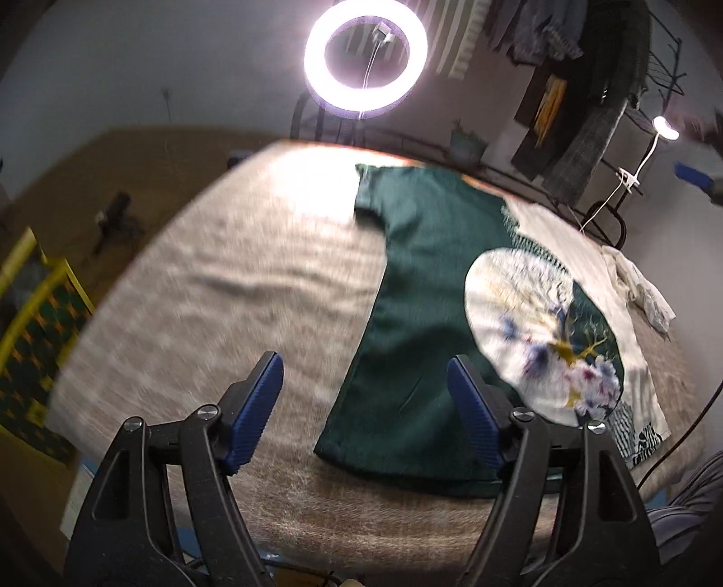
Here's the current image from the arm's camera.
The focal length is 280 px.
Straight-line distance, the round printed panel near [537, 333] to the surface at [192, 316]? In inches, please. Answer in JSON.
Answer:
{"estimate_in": 13.3}
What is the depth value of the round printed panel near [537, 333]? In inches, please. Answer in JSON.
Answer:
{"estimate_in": 9.9}
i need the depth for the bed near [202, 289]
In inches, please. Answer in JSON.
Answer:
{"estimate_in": 9.1}
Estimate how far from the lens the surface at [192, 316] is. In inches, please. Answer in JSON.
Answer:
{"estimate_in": 8.2}
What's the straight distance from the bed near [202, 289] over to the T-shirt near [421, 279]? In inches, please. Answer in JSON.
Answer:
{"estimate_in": 8.5}
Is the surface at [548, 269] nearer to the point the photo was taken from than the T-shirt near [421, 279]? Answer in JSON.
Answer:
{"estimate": false}
